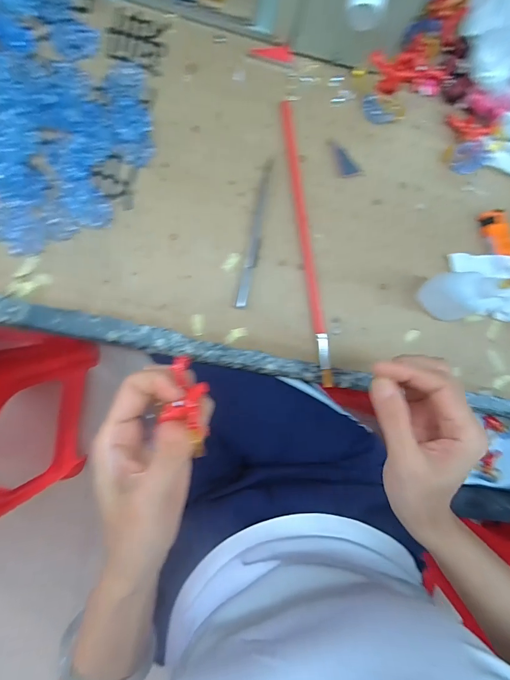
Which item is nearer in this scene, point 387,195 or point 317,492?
point 387,195

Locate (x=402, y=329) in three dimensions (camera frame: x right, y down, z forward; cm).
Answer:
(14.2, -1.0, 34.0)

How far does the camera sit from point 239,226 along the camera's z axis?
12.63 inches

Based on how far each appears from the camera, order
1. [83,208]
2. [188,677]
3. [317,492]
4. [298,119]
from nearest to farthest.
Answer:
[188,677]
[83,208]
[298,119]
[317,492]

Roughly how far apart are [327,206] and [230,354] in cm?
16.4

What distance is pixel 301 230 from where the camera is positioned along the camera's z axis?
325 millimetres

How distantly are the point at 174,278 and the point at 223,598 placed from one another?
282mm

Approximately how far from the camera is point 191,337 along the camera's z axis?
318 millimetres

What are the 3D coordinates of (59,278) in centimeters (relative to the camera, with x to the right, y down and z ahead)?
(-16.6, -5.2, 29.9)

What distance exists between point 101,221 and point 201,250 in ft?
0.285

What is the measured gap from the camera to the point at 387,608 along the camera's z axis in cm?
23.3

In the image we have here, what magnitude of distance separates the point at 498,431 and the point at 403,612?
20.02 inches

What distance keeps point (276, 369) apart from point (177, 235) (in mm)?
151

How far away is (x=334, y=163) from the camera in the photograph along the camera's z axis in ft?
1.085

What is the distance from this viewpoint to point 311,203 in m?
0.325

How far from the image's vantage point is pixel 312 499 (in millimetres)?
411

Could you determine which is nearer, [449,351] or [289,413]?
[449,351]

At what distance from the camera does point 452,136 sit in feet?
1.126

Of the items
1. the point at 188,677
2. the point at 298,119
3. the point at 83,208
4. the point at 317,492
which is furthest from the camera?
the point at 317,492

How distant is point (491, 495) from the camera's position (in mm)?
604

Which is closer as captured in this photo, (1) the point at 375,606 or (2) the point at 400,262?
(1) the point at 375,606

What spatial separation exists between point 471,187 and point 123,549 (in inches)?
16.87

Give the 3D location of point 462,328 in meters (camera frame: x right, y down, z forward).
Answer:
(0.206, -0.012, 0.351)
